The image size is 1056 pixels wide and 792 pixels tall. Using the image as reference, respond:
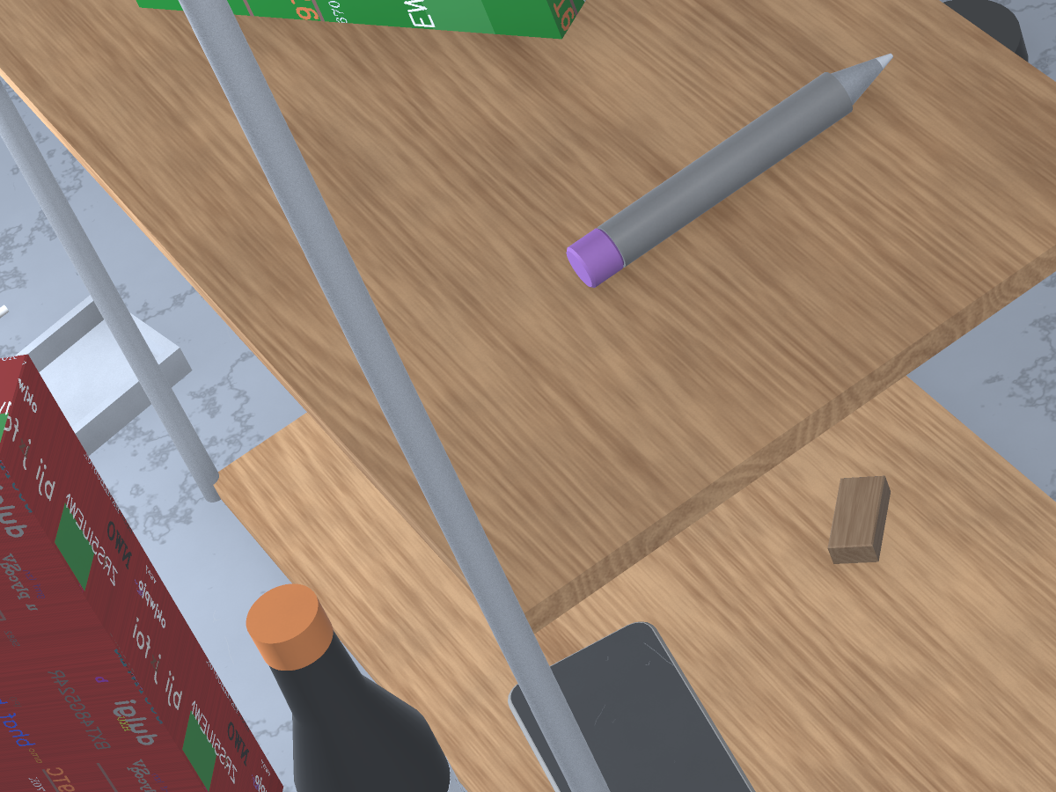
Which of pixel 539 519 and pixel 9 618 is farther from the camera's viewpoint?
pixel 9 618

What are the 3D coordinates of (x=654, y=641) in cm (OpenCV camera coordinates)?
(5.7, 11.1, 155.3)

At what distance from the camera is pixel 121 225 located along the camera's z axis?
1918mm

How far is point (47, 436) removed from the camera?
1397 mm

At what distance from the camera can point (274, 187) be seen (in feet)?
3.315

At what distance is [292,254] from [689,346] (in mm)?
185

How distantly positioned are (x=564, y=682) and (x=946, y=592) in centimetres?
17.7

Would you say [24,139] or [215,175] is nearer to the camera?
[215,175]

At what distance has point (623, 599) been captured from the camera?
1.588 m

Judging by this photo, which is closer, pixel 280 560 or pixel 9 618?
pixel 9 618

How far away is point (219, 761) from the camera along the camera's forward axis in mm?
1520

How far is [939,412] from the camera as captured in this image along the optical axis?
1.608 m

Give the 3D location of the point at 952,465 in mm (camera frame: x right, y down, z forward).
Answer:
(196, 32, 1582)

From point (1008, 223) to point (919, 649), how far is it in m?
0.346

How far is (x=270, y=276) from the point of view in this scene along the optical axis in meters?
1.320

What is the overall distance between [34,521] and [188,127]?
0.173 m

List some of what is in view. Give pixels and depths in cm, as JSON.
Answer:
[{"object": "block", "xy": [859, 520], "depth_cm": 155.9}]

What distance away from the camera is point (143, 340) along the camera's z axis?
166.4cm
